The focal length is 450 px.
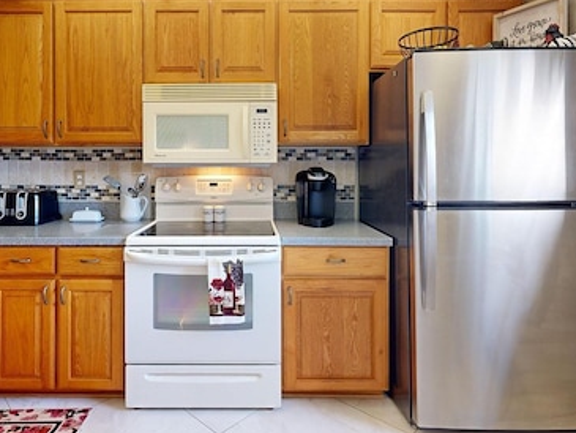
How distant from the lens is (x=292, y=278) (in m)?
2.20

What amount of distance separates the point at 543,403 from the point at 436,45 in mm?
1828

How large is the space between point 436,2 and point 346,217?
1293 millimetres

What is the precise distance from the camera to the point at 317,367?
222cm

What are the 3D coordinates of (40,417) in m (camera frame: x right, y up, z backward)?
(-1.15, -0.94, -1.99)

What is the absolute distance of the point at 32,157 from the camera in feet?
8.82

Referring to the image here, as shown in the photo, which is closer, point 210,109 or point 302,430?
point 302,430

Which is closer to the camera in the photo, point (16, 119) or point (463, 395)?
point (463, 395)

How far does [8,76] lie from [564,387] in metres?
3.11

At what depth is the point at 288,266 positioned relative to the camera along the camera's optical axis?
2.20 metres

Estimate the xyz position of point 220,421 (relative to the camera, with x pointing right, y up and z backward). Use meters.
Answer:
(-0.31, -0.93, -2.03)

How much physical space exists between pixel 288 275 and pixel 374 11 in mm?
1521

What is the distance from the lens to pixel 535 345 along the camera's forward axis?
1.98 metres

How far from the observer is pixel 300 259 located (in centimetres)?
220

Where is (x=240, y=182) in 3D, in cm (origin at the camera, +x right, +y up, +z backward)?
(-30, 21, -276)

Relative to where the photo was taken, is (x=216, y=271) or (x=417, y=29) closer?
(x=216, y=271)

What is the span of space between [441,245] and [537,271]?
40 cm

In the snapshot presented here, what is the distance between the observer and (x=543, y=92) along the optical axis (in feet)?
6.43

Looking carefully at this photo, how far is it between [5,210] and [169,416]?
4.80 feet

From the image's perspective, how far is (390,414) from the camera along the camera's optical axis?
84.7 inches

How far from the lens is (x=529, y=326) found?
1977 mm
